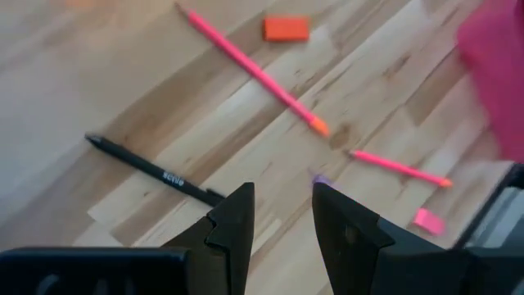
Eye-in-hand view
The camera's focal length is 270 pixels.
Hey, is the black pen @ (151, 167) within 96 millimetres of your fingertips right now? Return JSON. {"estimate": false}
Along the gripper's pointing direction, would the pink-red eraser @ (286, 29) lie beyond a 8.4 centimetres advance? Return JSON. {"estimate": true}
